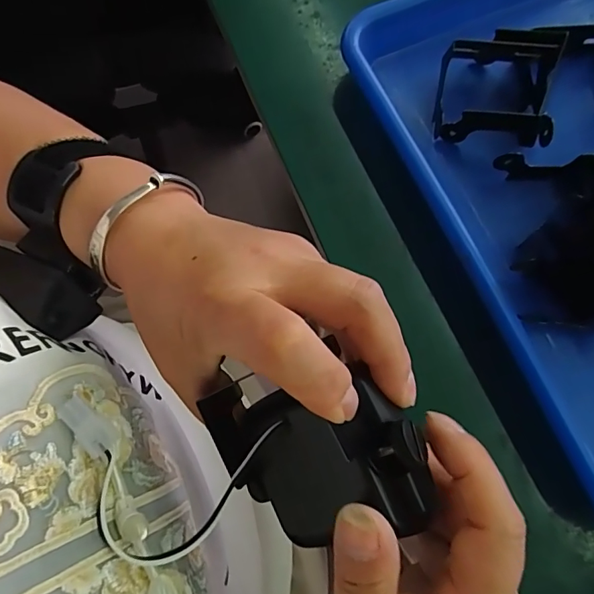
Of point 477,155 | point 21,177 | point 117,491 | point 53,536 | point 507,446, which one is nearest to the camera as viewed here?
point 53,536

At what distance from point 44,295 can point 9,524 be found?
9.6cm

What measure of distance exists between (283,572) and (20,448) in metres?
0.232

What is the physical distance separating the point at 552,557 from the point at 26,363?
258 mm

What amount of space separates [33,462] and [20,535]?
23 mm

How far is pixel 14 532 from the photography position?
0.158 meters

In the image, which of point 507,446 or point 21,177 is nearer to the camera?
point 21,177

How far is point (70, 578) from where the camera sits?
0.164 m

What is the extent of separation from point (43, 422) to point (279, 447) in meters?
0.090

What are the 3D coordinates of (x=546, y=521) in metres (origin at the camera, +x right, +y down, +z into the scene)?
(0.126, 0.113, 0.236)

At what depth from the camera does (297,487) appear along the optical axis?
0.615 ft

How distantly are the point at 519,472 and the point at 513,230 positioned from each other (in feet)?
0.439

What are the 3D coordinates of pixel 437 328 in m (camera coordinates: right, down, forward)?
(0.080, 0.018, 0.267)

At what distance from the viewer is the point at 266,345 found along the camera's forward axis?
134mm

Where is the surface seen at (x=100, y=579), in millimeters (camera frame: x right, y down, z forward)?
(-72, 104, 171)

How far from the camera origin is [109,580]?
0.173 meters

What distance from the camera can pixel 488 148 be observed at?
0.283m

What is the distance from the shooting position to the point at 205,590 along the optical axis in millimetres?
208

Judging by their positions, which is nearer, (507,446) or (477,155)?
(507,446)

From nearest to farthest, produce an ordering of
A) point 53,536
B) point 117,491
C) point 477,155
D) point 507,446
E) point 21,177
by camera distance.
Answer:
1. point 53,536
2. point 117,491
3. point 21,177
4. point 507,446
5. point 477,155

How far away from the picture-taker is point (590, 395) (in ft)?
0.811

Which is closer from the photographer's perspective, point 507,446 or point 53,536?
point 53,536

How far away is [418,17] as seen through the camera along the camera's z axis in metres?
0.295
